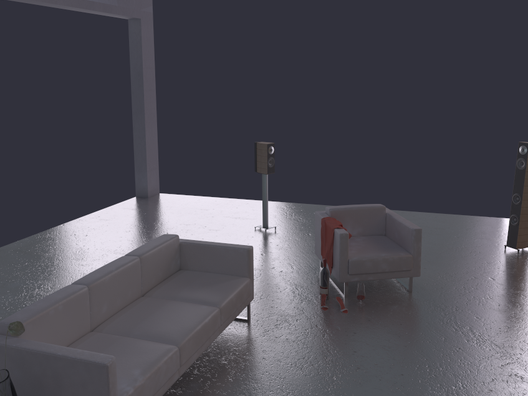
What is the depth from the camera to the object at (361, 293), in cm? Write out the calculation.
Edge pixels: (360, 282), (360, 305)
True size parallel to the image plane ~ 23.8 cm
Size in the image = 305 - 282 = 23 px
Focal length ~ 550 px
Distance from the camera = focal length * true size / size in the image = 550 * 23.8 / 23 = 569.1 cm
